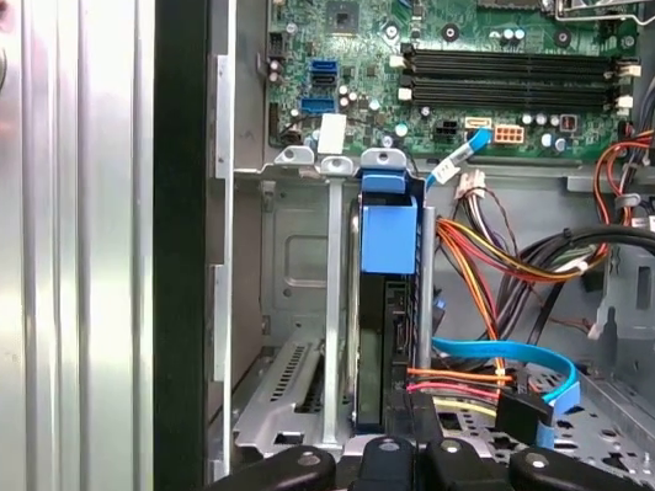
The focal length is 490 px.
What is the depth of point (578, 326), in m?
0.35
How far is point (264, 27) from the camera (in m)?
0.32
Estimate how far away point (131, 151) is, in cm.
34.4
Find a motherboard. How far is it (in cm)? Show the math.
Position in the image: (416, 28)
Endpoints: (269, 41), (635, 41)
Apparent span = 635 − 269 = 366 px
True span ≈ 24.4 cm
Distance from the camera = focal length × true span / apparent span = 490 × 24.4 / 366 = 32.7 cm
